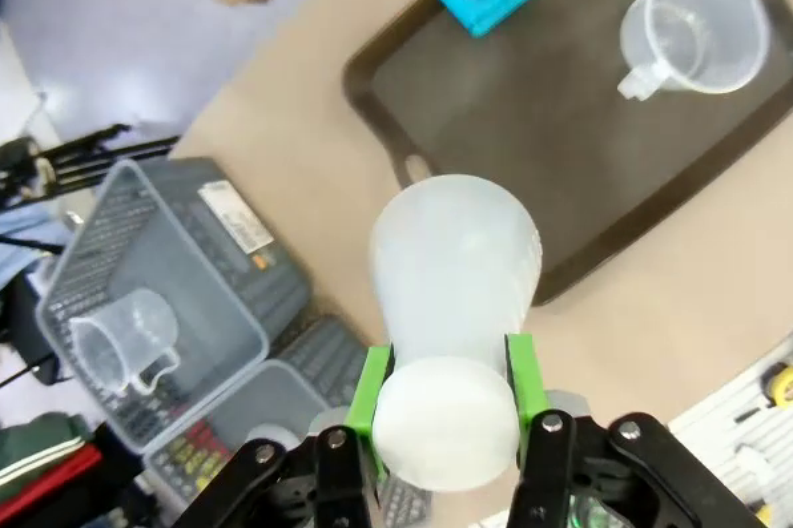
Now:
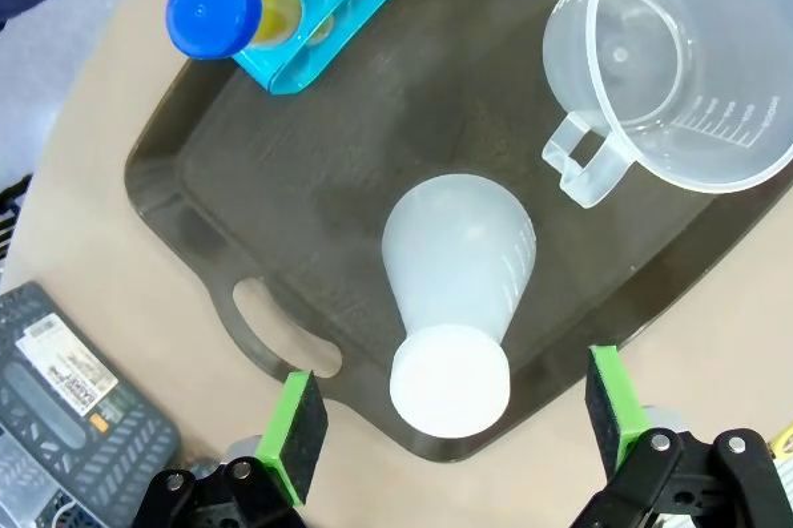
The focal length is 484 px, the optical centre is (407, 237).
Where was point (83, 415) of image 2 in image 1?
[247, 253]
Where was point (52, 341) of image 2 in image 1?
[226, 198]
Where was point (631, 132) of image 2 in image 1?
[667, 90]
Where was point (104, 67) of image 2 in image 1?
[325, 2]
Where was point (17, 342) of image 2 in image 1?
[199, 191]
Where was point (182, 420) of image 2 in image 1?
[317, 280]
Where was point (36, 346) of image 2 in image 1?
[213, 198]
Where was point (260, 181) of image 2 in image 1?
[435, 92]
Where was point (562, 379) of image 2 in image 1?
[618, 245]
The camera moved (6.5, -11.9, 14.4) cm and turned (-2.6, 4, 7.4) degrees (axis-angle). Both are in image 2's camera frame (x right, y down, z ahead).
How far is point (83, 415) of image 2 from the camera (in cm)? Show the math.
In image 1: (247, 253)
Lens distortion: too large to triangulate
Depth by eye ≈ 29.3 cm
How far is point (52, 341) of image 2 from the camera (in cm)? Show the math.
In image 1: (226, 198)
Lens distortion: too large to triangulate
Depth by eye ≈ 31.3 cm
